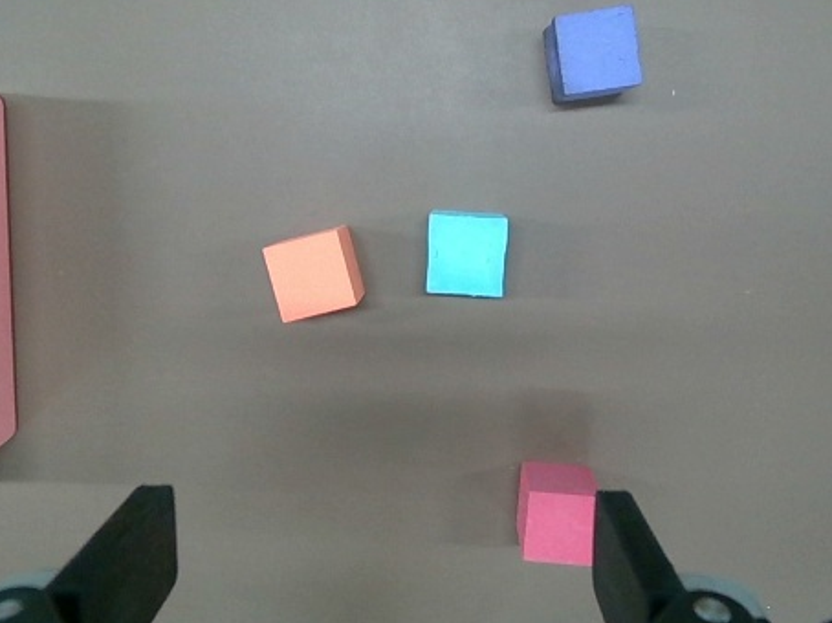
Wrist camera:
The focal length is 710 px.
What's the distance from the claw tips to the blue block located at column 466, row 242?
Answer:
approx. 15.0 inches
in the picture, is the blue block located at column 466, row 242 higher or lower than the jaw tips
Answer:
higher
